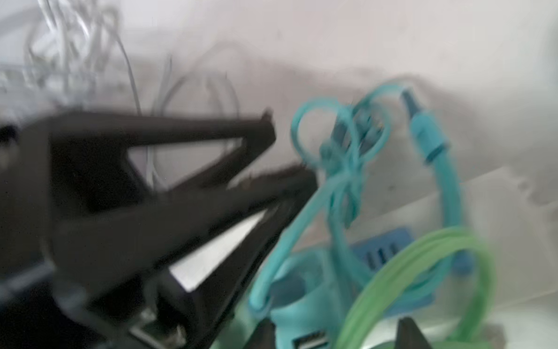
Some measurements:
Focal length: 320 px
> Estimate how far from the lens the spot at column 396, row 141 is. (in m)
0.178 m
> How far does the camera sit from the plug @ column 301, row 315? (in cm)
12.0 cm
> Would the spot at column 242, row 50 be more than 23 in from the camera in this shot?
no
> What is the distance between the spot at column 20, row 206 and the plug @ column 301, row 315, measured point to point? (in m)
0.090 m
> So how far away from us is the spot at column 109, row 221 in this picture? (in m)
0.094 m
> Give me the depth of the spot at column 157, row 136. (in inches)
5.2 in
